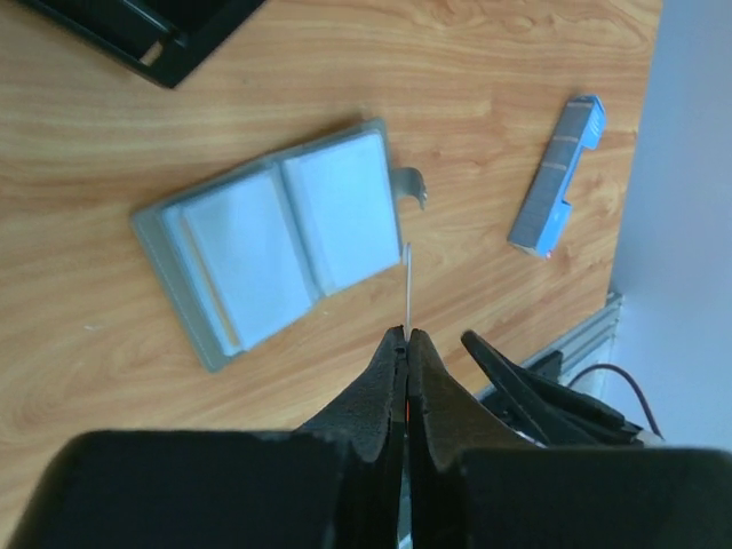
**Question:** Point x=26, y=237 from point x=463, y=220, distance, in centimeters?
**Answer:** roughly 30.9 centimeters

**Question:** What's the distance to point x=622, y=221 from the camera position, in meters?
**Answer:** roughly 0.731 meters

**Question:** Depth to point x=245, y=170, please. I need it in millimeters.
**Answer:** roughly 272 millimeters

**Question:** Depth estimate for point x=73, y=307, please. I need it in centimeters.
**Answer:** roughly 24.2 centimeters

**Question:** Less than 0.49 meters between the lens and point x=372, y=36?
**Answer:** yes

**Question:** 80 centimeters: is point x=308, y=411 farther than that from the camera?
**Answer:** no

